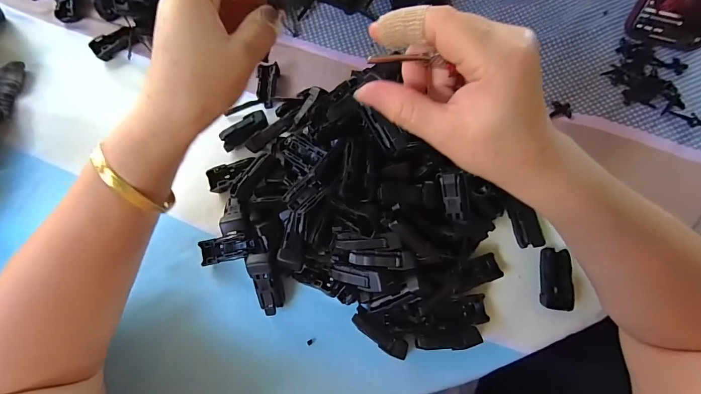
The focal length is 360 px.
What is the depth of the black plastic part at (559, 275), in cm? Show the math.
Endpoints: (554, 248), (554, 310)
Real span ≈ 4.8 cm
Apparent span = 310 - 248 = 62 px
Distance from the camera = focal length * real span / apparent span = 360 * 4.8 / 62 = 27.9 cm
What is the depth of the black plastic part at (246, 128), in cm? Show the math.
Endpoints: (223, 145), (266, 116)
Real span ≈ 4.7 cm
Apparent span = sqrt((266 - 223)^2 + (145 - 116)^2) = 52 px
Distance from the camera = focal length * real span / apparent span = 360 * 4.7 / 52 = 32.5 cm
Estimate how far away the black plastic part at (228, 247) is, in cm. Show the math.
Endpoints: (201, 253), (263, 239)
Real span ≈ 5.0 cm
Apparent span = sqrt((263 - 201)^2 + (253 - 239)^2) = 64 px
Distance from the camera = focal length * real span / apparent span = 360 * 5.0 / 64 = 28.1 cm
